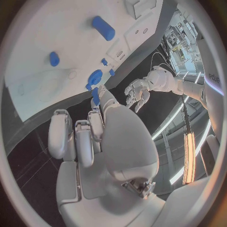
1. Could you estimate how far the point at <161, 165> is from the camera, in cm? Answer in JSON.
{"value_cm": 177.4}
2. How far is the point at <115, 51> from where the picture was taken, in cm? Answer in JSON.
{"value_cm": 16.7}
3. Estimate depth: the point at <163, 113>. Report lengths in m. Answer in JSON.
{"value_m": 1.085}
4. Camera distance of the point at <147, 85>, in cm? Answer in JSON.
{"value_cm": 26.2}
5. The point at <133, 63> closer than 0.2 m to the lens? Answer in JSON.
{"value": false}
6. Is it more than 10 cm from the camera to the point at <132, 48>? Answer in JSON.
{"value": true}
